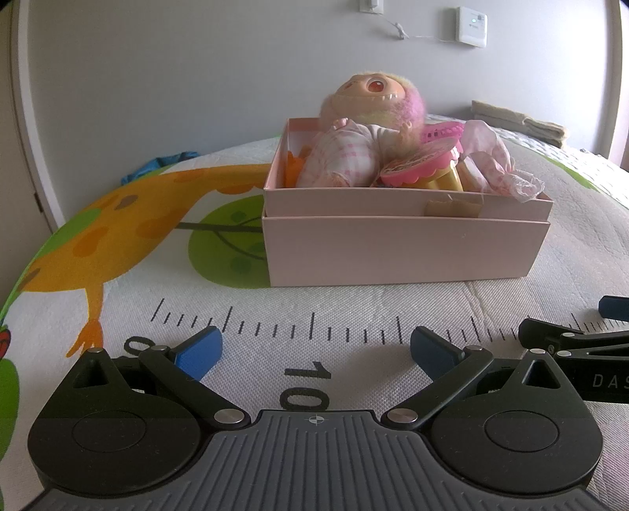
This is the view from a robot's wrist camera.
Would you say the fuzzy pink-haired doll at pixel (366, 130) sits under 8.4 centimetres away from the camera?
no
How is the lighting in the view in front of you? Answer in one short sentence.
The scene is softly and evenly lit, though the back wall looks a bit dim.
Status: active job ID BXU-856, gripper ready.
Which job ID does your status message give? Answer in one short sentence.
The active job ID is BXU-856.
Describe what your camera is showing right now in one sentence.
A pink box holding a fuzzy-haired doll and other small items sits on a cloth printed with a giraffe, leaves and ruler marks, with my black gripper in the foreground.
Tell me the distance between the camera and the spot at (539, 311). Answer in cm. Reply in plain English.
The depth of the spot at (539, 311) is 15.9 centimetres.
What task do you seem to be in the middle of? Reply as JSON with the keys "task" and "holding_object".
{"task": "apparently putting items into or taking them out of a pink box", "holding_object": false}
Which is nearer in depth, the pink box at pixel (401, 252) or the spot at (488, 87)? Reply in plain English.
Looking at the pink box at pixel (401, 252) and the spot at (488, 87), what sits nearer the lens is the pink box at pixel (401, 252).
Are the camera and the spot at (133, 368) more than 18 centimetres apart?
no
